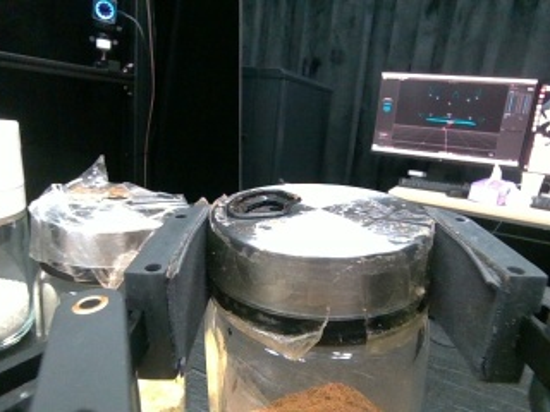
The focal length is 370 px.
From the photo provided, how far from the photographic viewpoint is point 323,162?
6.834 ft

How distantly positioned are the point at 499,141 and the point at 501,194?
0.40 metres

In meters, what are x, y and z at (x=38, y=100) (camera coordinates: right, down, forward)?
(-0.712, -0.319, 1.134)

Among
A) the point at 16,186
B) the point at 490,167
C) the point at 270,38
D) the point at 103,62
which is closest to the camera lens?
the point at 16,186

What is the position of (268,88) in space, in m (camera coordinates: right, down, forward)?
(-0.023, -0.466, 1.477)

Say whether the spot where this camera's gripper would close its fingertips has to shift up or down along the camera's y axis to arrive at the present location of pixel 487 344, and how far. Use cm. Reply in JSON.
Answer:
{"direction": "down", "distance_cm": 1.9}

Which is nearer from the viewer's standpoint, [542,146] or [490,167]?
[542,146]

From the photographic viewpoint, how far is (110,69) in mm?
1294

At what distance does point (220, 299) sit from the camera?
0.260 ft

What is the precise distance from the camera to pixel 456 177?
1.66 metres

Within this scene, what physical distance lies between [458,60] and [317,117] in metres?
0.70

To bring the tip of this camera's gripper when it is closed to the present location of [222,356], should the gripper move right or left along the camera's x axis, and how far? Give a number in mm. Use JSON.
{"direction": "left", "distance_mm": 23}

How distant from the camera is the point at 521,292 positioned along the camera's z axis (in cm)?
6.5

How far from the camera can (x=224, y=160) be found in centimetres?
139.8

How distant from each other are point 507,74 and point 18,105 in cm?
189.3

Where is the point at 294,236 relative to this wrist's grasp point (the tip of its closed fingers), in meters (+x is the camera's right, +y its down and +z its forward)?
(-0.007, 0.000, -0.037)

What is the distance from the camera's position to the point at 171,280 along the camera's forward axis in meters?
0.07

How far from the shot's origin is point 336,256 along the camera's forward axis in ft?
0.22

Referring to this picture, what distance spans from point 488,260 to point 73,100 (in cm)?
139.7

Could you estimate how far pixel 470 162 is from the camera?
5.119ft

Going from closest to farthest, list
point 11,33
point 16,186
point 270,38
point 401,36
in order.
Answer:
point 16,186, point 11,33, point 401,36, point 270,38

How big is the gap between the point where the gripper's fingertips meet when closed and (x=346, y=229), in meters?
0.03

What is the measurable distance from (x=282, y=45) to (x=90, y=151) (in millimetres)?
1277

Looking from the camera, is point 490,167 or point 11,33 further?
point 490,167

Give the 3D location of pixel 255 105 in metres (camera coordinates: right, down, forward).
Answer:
(-0.078, -0.406, 1.510)

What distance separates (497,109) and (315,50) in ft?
3.24

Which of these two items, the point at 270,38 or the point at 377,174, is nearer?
the point at 377,174
